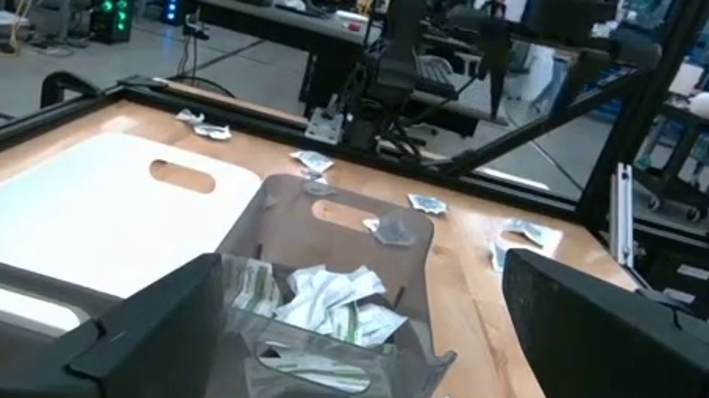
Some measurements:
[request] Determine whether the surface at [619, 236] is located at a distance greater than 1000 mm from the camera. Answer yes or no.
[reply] No.
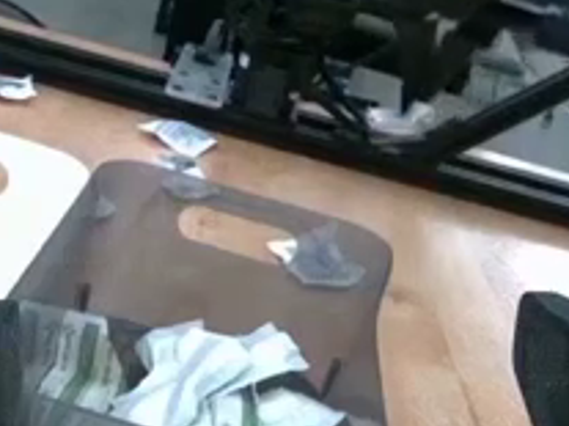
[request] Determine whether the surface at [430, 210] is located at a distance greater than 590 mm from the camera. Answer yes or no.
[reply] Yes.
